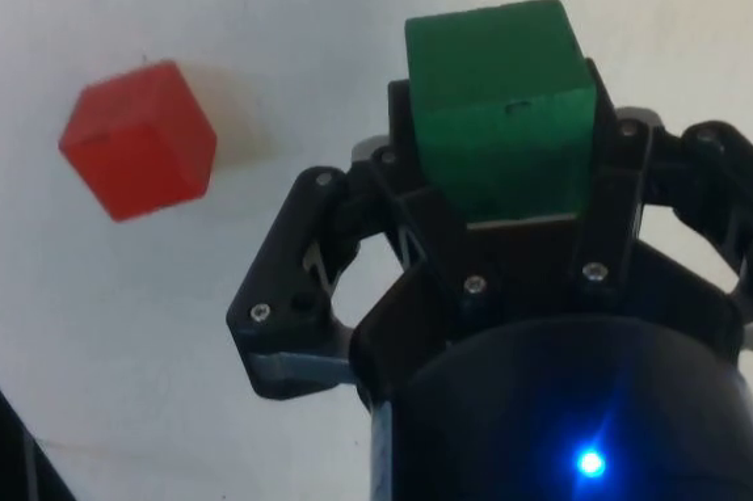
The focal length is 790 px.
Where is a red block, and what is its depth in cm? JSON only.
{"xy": [139, 139], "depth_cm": 35.6}
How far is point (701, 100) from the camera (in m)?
0.412
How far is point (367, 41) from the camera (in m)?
0.384
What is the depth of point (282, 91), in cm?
40.1
